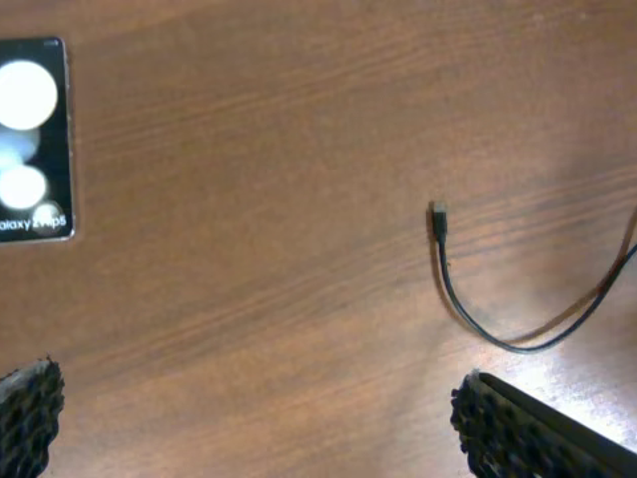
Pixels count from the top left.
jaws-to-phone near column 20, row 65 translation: 202 millimetres to the left, 46 millimetres up and 305 millimetres forward
